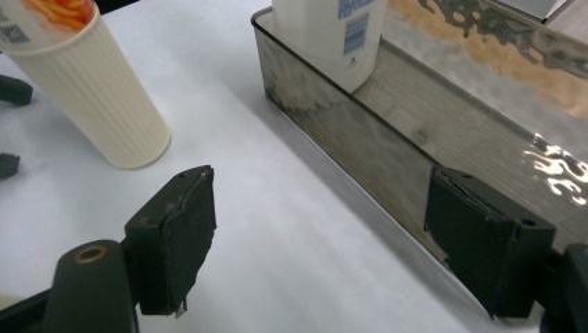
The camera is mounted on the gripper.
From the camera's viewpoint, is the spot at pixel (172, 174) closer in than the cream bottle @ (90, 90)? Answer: no
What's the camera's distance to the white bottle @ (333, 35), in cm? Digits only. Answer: 20.9
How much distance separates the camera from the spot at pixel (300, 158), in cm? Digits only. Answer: 24.7
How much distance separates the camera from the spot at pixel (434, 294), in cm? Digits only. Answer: 18.9
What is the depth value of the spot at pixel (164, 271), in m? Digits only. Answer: 0.067
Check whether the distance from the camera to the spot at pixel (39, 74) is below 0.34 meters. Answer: yes
